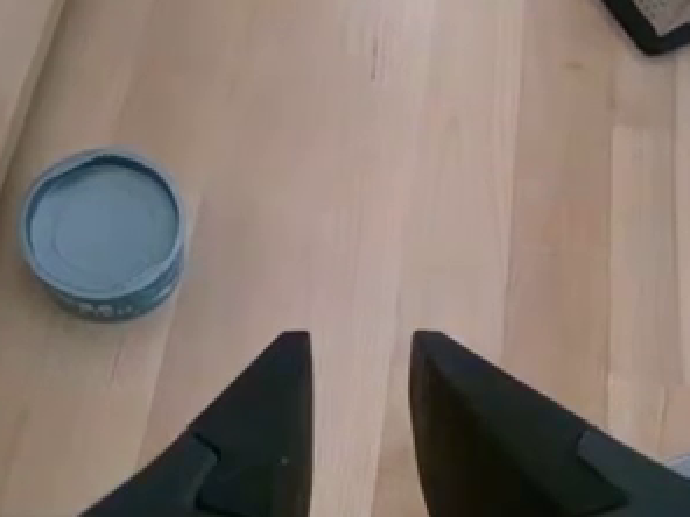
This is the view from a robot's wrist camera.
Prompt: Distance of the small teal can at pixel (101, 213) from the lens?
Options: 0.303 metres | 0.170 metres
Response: 0.303 metres

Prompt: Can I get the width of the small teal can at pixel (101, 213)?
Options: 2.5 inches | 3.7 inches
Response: 2.5 inches

